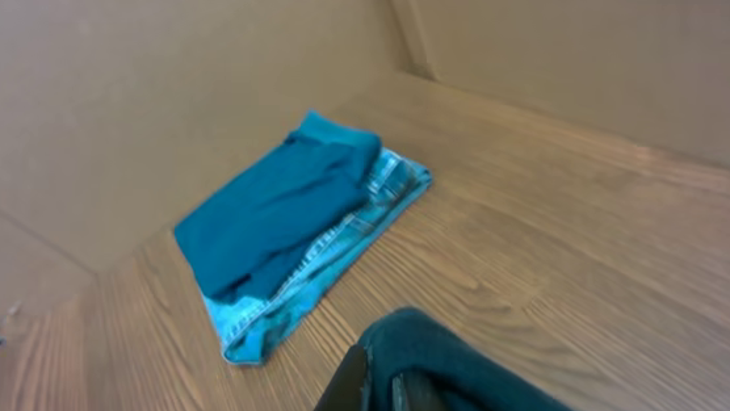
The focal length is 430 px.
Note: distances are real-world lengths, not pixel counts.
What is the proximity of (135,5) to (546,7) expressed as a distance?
52.2 cm

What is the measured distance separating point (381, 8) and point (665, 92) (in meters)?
0.501

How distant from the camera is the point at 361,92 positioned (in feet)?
2.659

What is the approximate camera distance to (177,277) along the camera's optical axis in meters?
0.601

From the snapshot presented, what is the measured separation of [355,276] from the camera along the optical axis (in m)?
0.480

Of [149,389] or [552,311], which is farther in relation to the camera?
[149,389]

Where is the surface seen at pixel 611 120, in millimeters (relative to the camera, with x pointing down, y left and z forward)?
(-99, -287, 484)

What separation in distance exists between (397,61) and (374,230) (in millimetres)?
442

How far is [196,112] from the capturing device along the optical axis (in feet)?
2.213

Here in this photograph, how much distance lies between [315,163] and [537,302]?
11.34 inches

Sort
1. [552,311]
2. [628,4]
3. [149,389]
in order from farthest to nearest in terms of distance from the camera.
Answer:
1. [149,389]
2. [628,4]
3. [552,311]

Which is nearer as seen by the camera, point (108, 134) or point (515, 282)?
point (515, 282)

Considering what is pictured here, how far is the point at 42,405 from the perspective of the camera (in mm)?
516

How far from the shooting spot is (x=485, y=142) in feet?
1.868

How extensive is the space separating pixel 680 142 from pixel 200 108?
640 millimetres

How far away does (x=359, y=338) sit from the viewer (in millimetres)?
418

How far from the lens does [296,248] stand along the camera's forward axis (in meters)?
0.478

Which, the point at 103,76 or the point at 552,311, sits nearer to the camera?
the point at 552,311

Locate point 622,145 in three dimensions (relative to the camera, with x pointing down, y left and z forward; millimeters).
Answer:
(-69, -296, 476)

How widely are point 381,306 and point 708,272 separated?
0.948 feet

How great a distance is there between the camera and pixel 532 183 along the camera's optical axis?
48.4 cm

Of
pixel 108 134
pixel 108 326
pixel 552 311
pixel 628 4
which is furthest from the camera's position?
pixel 108 134

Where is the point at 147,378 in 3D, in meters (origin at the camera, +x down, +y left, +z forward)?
(0.196, 0.245, 0.484)
